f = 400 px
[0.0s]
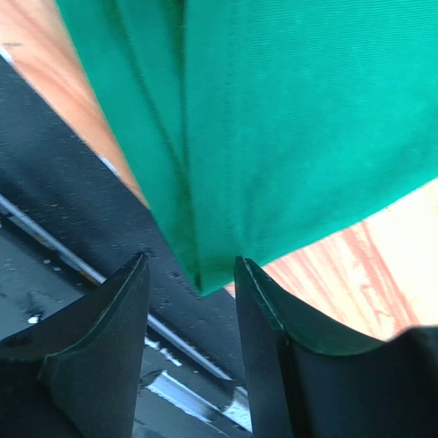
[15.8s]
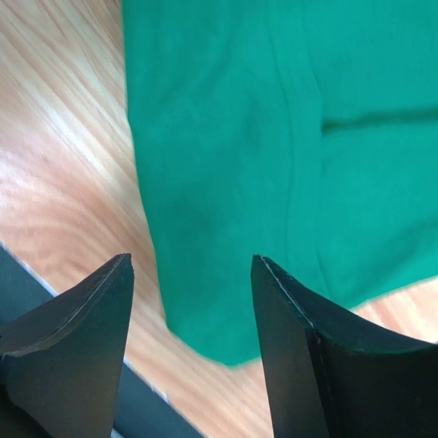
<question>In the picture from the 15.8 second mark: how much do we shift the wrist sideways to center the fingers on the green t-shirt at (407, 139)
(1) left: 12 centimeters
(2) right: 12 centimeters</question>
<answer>2</answer>
